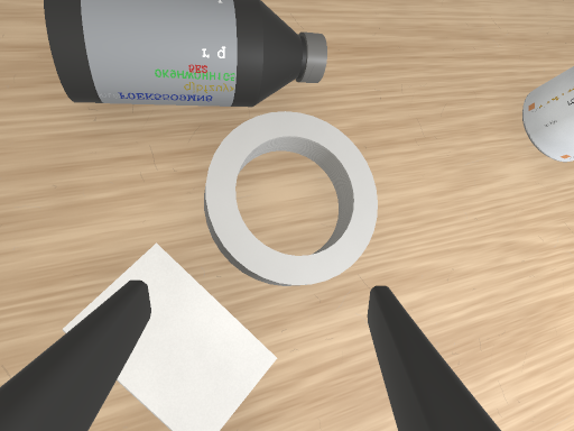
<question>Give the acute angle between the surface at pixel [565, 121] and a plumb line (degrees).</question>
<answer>0</answer>
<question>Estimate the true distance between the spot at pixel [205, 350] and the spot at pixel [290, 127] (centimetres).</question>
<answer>14.0</answer>
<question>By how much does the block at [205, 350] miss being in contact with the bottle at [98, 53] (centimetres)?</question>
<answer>8.5</answer>
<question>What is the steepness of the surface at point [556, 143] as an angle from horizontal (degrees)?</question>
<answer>90</answer>
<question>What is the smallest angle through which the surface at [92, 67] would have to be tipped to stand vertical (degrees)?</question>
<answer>32</answer>
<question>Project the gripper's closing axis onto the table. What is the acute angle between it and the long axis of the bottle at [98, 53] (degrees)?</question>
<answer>9</answer>
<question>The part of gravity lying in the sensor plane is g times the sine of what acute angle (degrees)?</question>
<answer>20</answer>
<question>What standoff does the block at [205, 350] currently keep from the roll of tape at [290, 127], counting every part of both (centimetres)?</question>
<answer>2.4</answer>
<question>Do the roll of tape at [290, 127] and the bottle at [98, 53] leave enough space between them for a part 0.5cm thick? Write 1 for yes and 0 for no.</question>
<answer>1</answer>
